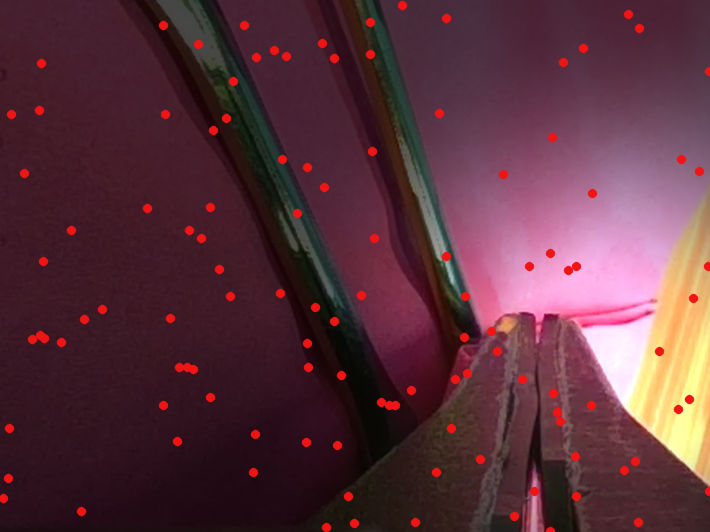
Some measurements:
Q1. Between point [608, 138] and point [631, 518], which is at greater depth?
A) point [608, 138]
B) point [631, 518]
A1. A

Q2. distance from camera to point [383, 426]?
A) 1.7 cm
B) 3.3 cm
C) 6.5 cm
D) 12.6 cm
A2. D

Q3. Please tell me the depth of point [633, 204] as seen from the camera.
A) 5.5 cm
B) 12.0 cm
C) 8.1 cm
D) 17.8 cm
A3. D

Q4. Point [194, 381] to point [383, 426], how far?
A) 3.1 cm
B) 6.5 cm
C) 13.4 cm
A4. A

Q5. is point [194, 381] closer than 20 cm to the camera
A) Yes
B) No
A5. A

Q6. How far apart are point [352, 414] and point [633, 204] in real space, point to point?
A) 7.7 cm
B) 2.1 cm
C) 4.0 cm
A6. A

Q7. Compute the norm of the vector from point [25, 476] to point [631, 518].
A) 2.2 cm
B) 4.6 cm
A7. B

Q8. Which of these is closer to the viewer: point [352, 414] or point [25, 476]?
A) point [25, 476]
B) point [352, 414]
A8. A

